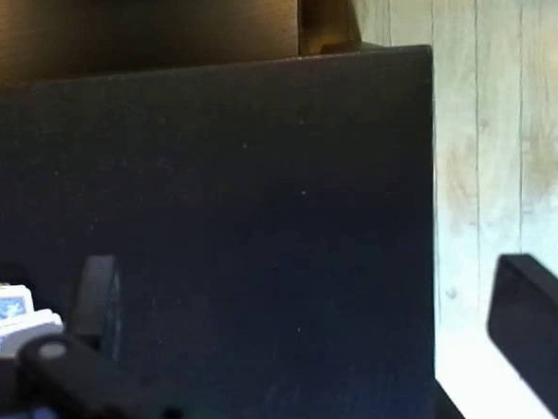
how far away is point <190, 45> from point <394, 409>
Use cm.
Roughly 31.9 centimetres
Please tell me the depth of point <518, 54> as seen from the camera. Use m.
Roughly 1.326 metres
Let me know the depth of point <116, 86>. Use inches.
Roughly 17.8 inches
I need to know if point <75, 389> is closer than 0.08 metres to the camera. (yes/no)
No
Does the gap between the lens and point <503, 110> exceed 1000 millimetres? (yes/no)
Yes
